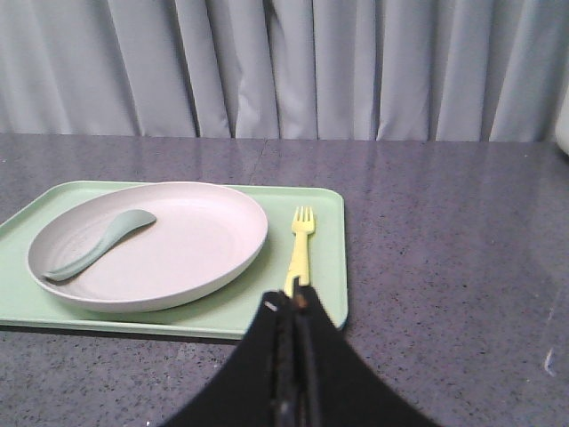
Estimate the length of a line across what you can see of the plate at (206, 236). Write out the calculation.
Physical span ≈ 21.6 cm
Edge pixels: (32, 274), (267, 220)
Span in the image = √((267 − 32)² + (274 − 220)²) = 241 px
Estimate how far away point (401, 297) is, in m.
0.385
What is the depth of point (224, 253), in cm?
44.8
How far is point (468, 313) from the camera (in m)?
0.366
